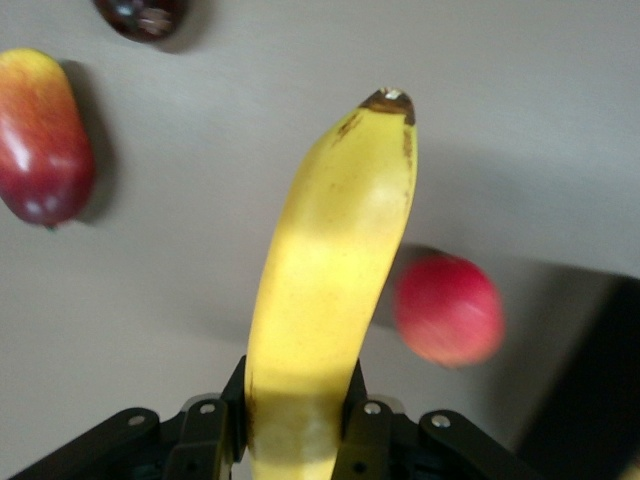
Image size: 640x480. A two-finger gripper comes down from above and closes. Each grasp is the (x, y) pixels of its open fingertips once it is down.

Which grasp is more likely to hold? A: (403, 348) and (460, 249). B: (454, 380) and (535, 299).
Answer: A

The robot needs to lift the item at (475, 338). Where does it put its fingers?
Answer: [[389, 334], [499, 278]]

